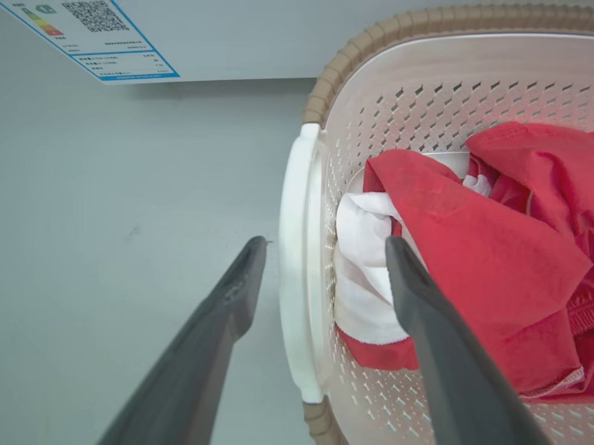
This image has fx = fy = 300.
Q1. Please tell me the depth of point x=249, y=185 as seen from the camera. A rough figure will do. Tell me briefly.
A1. Depth: 0.30 m.

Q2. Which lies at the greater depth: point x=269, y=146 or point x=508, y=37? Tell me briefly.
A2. My answer is point x=269, y=146.

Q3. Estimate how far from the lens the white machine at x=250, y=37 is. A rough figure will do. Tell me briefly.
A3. That's 0.22 m.

